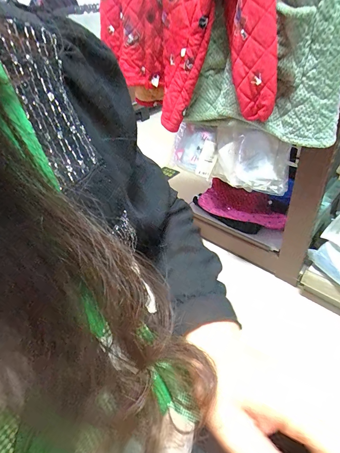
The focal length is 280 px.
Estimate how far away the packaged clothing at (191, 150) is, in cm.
89.5
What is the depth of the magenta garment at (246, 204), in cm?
113.7
